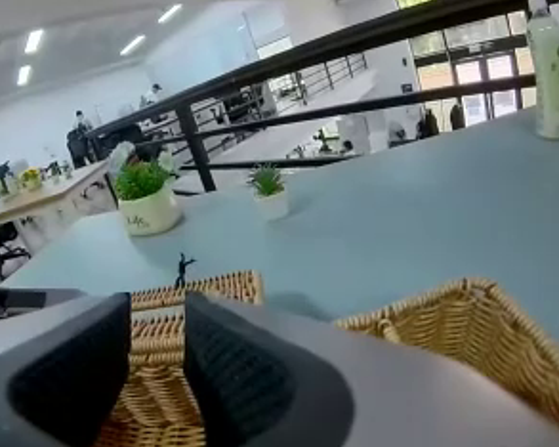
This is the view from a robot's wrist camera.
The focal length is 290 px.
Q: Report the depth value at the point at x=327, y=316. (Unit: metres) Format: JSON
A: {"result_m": 0.296}
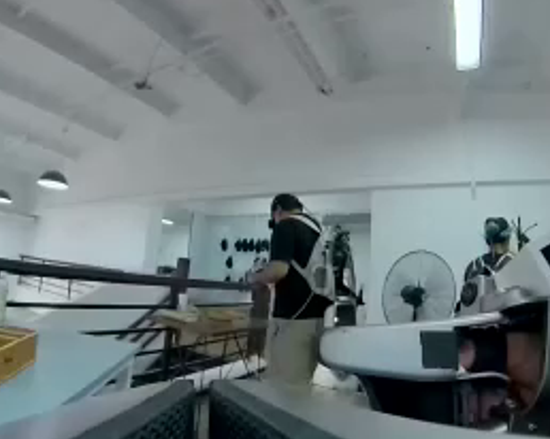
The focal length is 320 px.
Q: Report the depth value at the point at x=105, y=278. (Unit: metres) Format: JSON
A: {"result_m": 1.857}
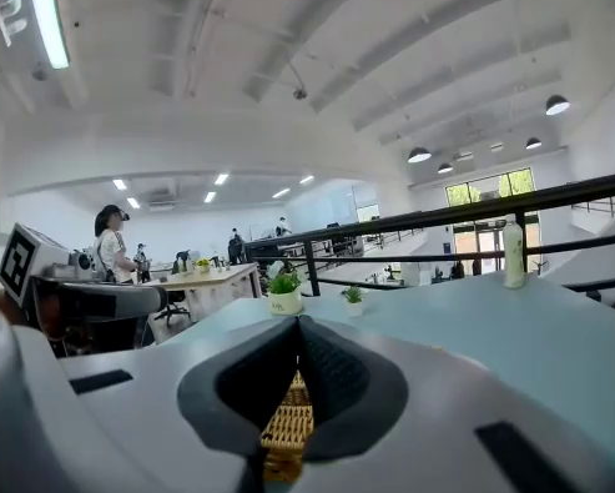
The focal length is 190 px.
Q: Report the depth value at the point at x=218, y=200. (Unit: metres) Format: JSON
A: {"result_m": 5.559}
